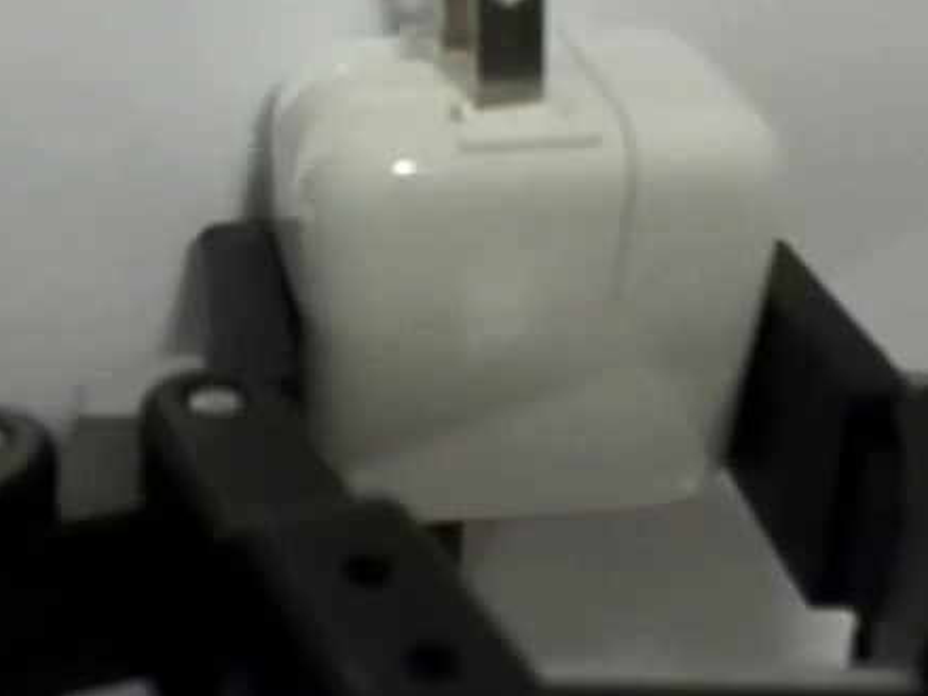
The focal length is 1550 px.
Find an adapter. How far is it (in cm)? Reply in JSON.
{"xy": [527, 176], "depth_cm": 14.0}
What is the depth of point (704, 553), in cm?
19.8
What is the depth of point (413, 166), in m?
0.140
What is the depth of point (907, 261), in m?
0.199
